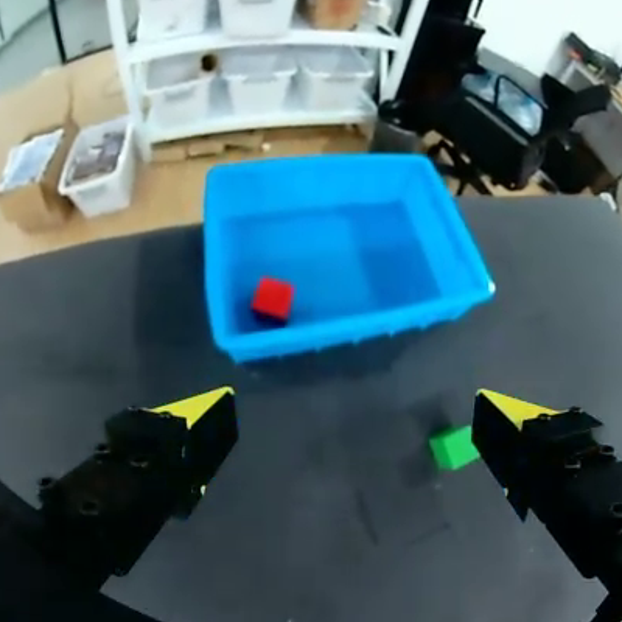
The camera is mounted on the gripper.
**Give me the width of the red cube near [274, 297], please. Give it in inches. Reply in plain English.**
About 1.2 inches across.

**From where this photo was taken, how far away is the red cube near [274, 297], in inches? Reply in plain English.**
It's roughly 10.4 inches from the lens.

